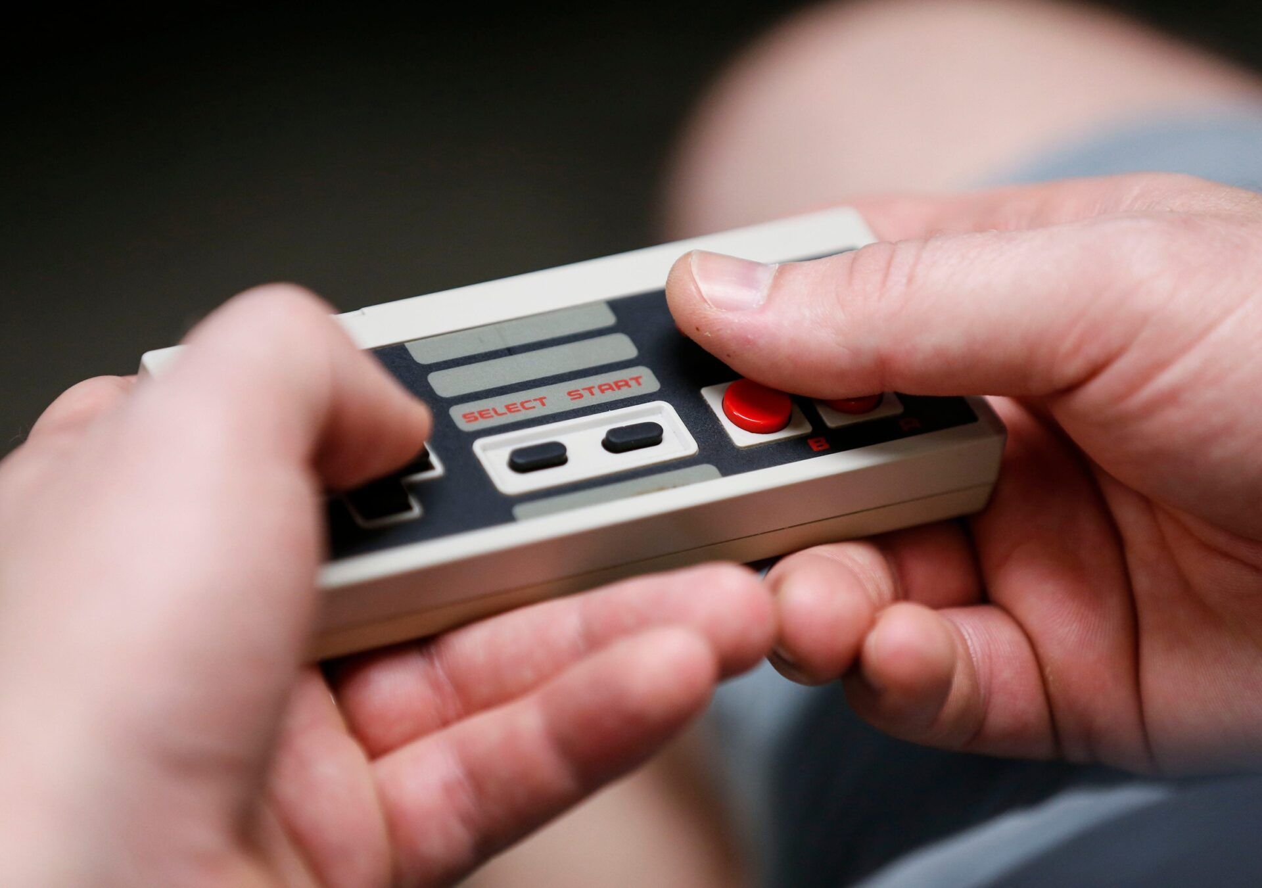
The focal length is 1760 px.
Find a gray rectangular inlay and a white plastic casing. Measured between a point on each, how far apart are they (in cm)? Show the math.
Gray rectangular inlay: at (533, 366), depth ≈ 28.7 cm
White plastic casing: at (647, 517), depth ≈ 26.5 cm
Difference in the image plane ≈ 3.0 cm
Depth difference = 28.7 - 26.5 = 2.2 cm
Total distance = √(difference in the image plane² + depth difference²) = √(3.0² + 2.2²) = 3.7 cm
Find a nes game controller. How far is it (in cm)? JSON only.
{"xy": [615, 443], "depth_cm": 27.3}
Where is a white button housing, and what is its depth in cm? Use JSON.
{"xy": [584, 447], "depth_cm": 27.5}
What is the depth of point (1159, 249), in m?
0.269
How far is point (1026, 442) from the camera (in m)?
0.310
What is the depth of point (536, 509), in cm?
26.6
